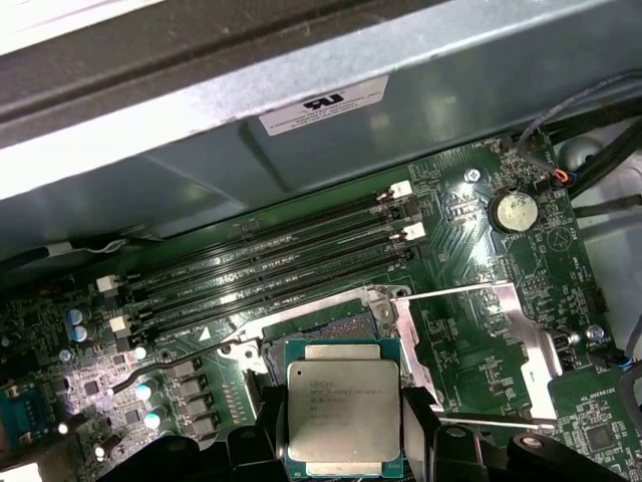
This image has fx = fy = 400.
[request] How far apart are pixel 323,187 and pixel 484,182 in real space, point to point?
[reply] around 8.2 cm
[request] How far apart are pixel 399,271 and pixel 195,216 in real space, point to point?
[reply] around 10.3 cm
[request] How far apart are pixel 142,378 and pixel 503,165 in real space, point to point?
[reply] around 21.6 cm
